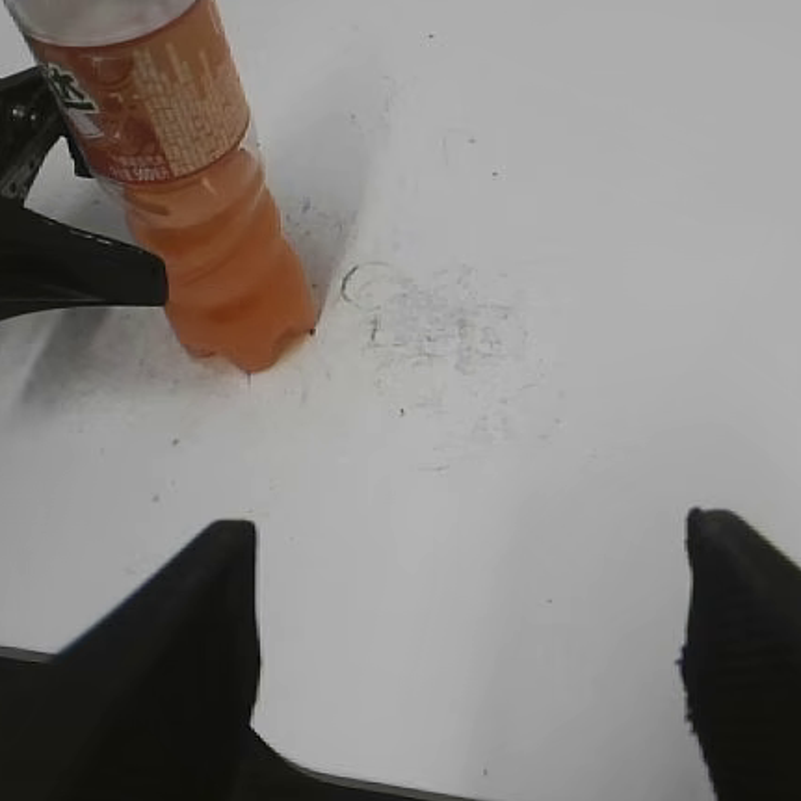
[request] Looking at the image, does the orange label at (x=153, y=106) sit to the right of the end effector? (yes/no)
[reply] no
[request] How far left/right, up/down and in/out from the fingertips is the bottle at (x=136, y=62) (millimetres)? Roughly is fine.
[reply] 95 mm to the left, 52 mm up, 188 mm forward
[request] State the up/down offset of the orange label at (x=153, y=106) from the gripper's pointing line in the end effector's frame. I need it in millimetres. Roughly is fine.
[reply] 39 mm up
